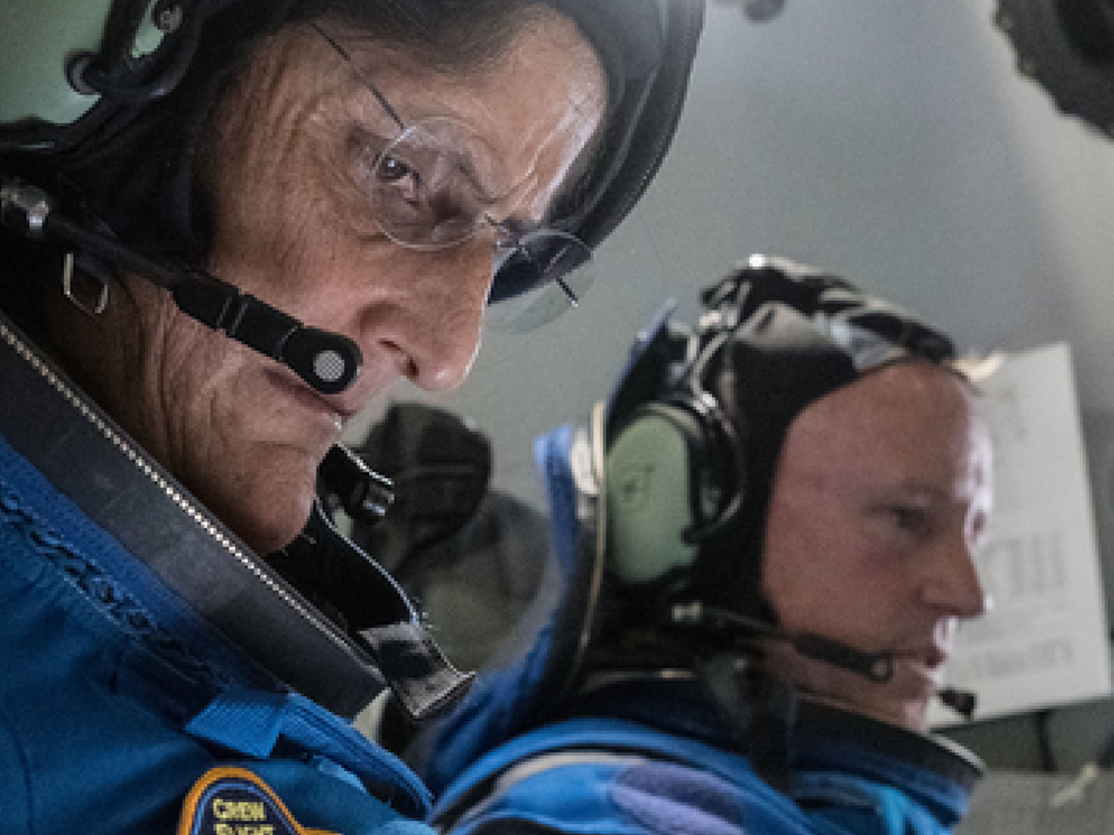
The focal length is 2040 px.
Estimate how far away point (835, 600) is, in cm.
112.3
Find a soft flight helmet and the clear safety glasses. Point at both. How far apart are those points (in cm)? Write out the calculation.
Soft flight helmet: at (728, 432), depth: about 108.8 cm
Clear safety glasses: at (460, 207), depth: about 63.5 cm
Difference in the image plane: about 12.8 cm
Depth difference = 108.8 - 63.5 = 45.3 cm
Straight-line distance = sqrt(difference in the image plane^2 + depth difference^2) = sqrt(12.8^2 + 45.3^2) = 47.1 cm
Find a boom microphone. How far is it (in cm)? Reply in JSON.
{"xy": [195, 292], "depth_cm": 57.3}
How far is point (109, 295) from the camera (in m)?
0.589
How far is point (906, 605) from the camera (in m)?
1.131
